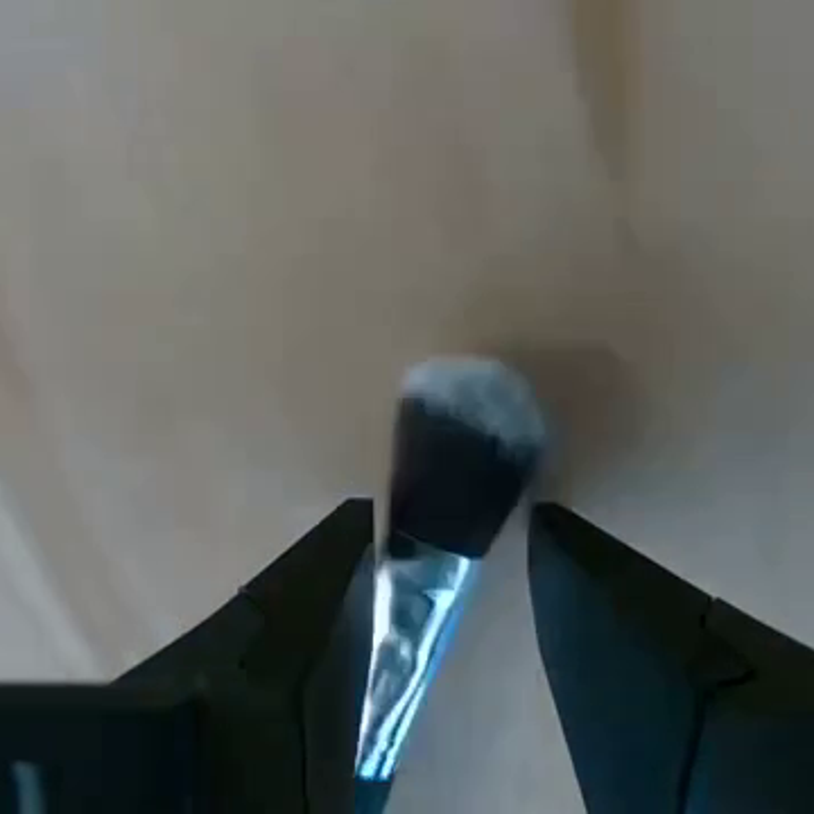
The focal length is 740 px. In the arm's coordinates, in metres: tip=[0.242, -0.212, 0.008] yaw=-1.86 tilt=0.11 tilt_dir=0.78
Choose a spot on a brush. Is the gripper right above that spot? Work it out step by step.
Brush: pixel (446, 453)
Going straight down, the gripper lands at: (464, 530)
Gap right in the image ≈ -0.003 m
Gap up in the image ≈ 0.013 m
Image right, in the arm's axes = (cos(yaw), sin(yaw)) = (cos(-1.86), sin(-1.86)) = (-0.285, -0.958)
Image up, in the arm's axes = (-sin(yaw), cos(yaw)) = (0.958, -0.285)
Move = gap right * image right + gap up * image up = -0.003 * (-0.285, -0.958) + 0.013 * (0.958, -0.285) = (0.013, -0.001) m
New position = tip + move = (0.242, -0.212) + (0.013, -0.001) = (0.255, -0.213) m
Distance to move = sqrt(0.013^2 + (-0.001)^2) = 0.013 m
Lined up (within 0.02 m)? 0.013 < 0.02, so yes
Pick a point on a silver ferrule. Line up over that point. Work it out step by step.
Silver ferrule: pixel (419, 611)
Going straight down, the gripper lands at: (464, 530)
Gap right in the image ≈ -0.007 m
Gap up in the image ≈ -0.015 m
Image right, in the arm's axes = (cos(yaw), sin(yaw)) = (cos(-1.86), sin(-1.86)) = (-0.285, -0.958)
Image up, in the arm's axes = (-sin(yaw), cos(yaw)) = (0.958, -0.285)
Move = gap right * image right + gap up * image up = -0.007 * (-0.285, -0.958) + (-0.015) * (0.958, -0.285) = (-0.012, 0.011) m
New position = tip + move = (0.242, -0.212) + (-0.012, 0.011) = (0.230, -0.201) m
Distance to move = sqrt((-0.012)^2 + 0.011^2) = 0.016 m
Lined up before the move (within 0.02 m)? 0.016 < 0.02, so yes
